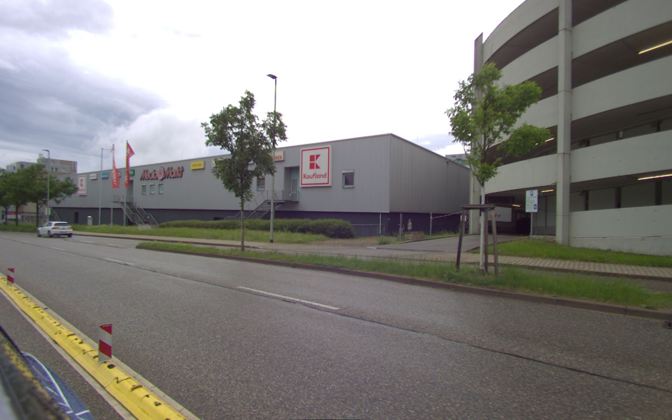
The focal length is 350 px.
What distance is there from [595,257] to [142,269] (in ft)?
50.9

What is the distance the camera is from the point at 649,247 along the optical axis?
13982mm

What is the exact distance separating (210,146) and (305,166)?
22754 millimetres

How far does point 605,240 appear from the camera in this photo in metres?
15.2

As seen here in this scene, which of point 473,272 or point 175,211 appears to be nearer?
point 473,272

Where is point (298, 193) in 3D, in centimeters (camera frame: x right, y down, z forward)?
(-366, -166, 3923)

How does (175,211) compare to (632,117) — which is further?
(175,211)

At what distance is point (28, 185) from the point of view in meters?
47.2

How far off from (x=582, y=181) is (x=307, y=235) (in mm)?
16590

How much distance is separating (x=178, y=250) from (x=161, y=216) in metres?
42.1

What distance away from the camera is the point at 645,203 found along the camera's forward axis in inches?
688

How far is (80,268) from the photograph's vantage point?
10.8 metres

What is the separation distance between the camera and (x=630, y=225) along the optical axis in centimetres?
1449

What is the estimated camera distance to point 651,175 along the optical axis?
15.7 meters

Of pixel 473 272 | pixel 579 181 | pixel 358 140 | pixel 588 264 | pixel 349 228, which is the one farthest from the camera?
pixel 358 140

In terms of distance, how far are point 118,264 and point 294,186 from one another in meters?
29.3

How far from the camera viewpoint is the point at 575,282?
22.9ft

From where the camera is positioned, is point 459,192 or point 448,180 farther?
point 459,192

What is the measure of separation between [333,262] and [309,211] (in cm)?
2606

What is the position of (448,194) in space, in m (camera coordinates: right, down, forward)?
(15.13, -1.75, 44.97)

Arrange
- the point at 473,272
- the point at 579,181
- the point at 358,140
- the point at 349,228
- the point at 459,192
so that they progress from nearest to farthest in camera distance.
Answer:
the point at 473,272 → the point at 579,181 → the point at 349,228 → the point at 358,140 → the point at 459,192

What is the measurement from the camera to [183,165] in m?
50.9

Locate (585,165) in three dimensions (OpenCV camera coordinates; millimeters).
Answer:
(11644, -1944, 15951)
